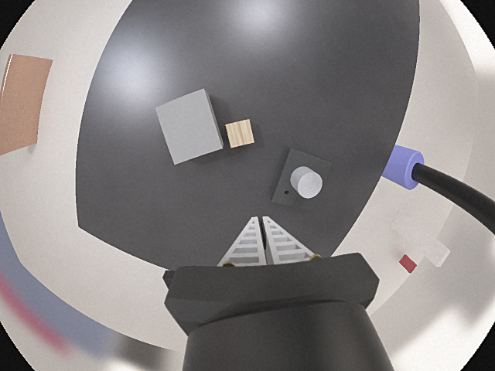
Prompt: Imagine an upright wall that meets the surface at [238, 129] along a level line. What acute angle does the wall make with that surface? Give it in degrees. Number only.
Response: 90

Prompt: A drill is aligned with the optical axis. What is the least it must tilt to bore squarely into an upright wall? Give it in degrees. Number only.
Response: 68

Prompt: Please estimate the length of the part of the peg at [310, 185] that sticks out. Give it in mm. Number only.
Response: 28

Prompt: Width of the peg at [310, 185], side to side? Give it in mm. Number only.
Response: 35

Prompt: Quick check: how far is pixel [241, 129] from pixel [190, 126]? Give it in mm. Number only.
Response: 58

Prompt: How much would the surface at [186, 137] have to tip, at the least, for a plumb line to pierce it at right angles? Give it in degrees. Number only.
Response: 0

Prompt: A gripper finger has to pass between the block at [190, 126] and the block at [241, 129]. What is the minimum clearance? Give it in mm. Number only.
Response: 9

